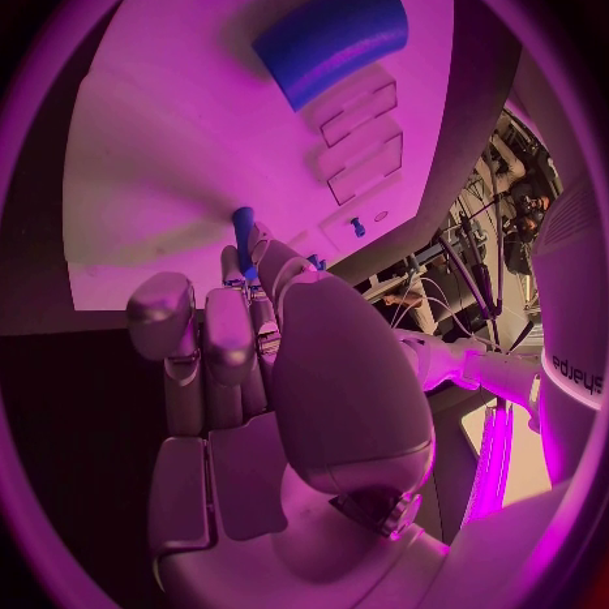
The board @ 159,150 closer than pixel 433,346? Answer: yes
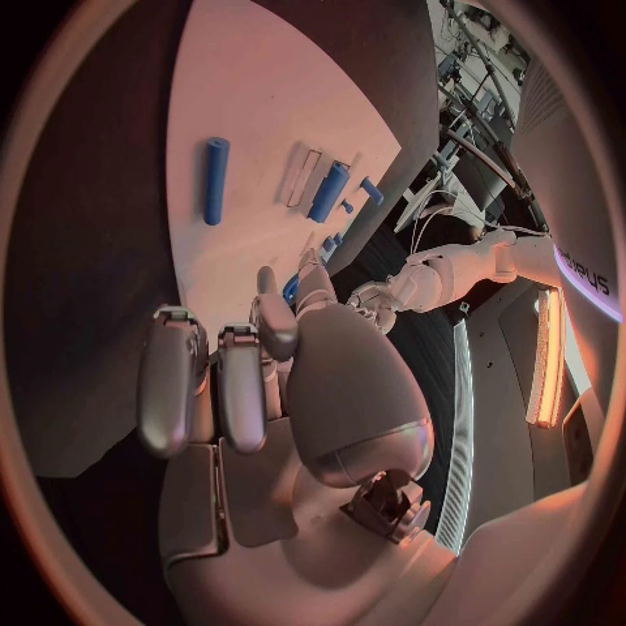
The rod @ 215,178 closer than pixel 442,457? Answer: yes
